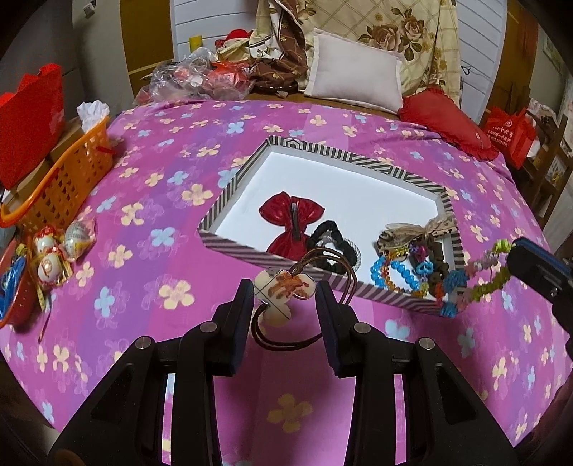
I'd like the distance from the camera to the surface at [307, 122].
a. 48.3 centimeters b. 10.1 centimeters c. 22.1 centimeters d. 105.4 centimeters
a
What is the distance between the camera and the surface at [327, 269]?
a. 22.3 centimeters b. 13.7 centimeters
a
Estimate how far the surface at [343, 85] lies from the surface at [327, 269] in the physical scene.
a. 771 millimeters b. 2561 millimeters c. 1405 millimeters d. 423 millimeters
a
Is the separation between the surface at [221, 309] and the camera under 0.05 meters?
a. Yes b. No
b
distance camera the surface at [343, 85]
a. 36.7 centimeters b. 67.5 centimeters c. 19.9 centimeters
b
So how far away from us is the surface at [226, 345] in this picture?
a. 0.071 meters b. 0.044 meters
a
